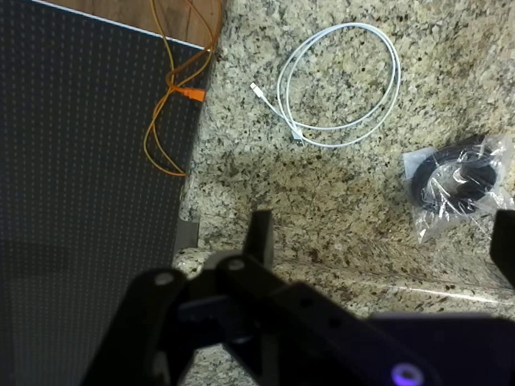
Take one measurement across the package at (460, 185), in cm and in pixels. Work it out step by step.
True size: about 14.7 cm
Endpoints: (409, 198), (505, 174)
Size in the image = sqrt((505 - 409)^2 + (198 - 174)^2) = 99 px
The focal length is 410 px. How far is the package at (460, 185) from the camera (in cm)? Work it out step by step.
Distance from the camera = focal length * true size / size in the image = 410 * 14.7 / 99 = 60.9 cm
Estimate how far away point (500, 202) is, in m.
0.638
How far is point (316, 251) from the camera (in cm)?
62.1
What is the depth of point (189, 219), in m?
0.607
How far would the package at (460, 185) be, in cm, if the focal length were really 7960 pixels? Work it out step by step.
Distance from the camera = focal length * true size / size in the image = 7960 * 14.7 / 99 = 1181.9 cm
